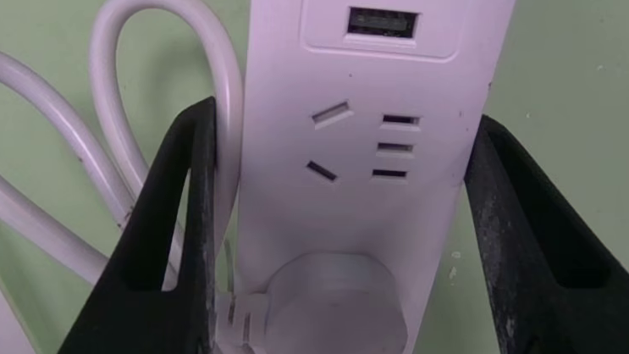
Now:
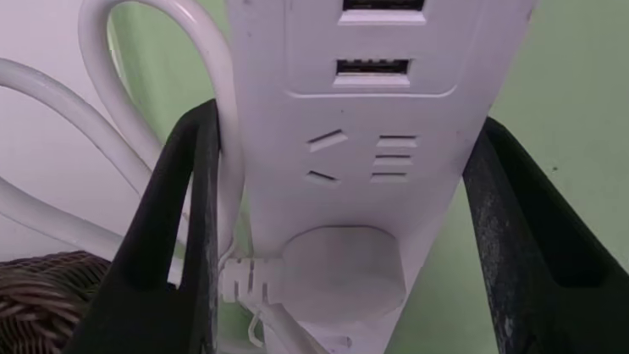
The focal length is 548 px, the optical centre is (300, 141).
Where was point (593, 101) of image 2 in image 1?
[516, 117]
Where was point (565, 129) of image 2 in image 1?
hidden
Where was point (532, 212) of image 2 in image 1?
on the gripper
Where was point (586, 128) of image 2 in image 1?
hidden
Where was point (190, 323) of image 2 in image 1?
on the gripper
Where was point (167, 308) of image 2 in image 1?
on the gripper
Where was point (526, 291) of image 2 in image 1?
on the gripper
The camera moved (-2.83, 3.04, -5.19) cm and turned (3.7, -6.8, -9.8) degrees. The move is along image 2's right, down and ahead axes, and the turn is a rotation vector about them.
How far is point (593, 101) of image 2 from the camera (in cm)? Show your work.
In image 1: (516, 117)
Lens distortion: small
Corrected for the turn = (516, 117) rotated by (-3.7, 6.8, 9.8) degrees = (593, 197)
Parallax in y = 197 − 101 = 96 px
Pixels from centre = 197 − 141 = 56 px
Depth = (focal length × move down − pixels from centre × move ahead) / parallax = (548 × 3.04 − 56 × (-5.19)) / 96 = (1665.92 − (-290.64)) / 96 = 1956.56 / 96 = 20.4 cm
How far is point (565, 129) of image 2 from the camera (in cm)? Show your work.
In image 1: hidden, so can't triangulate
Depth ≈ 20.8 cm
